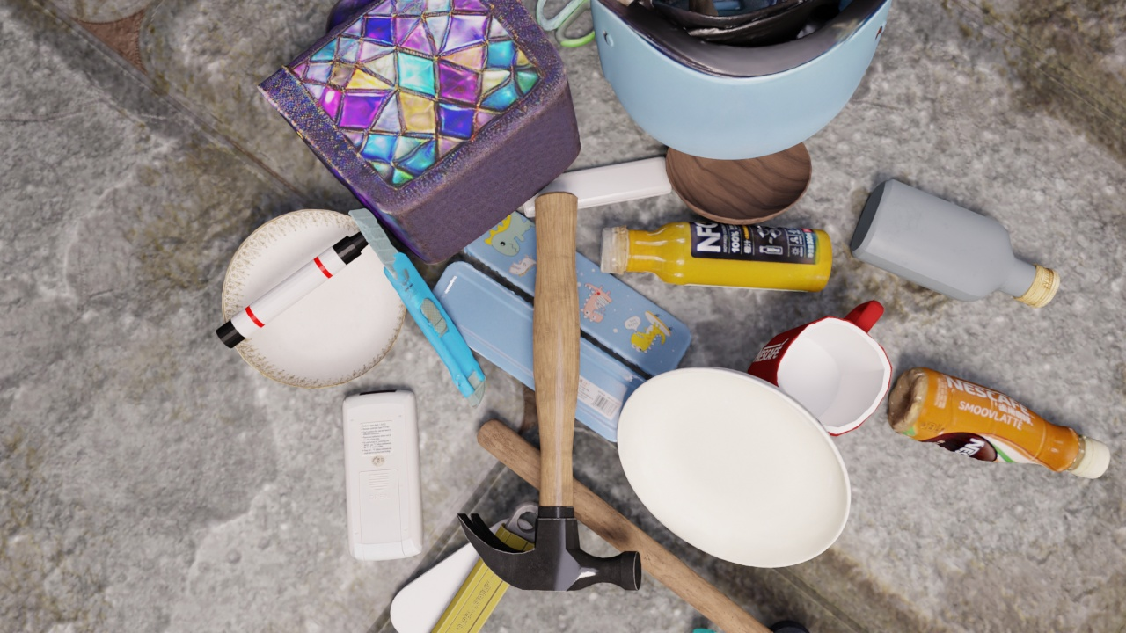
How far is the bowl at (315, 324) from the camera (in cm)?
66.4
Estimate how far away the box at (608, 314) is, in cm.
67.6
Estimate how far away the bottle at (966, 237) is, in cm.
68.0
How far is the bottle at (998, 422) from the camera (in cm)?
65.6
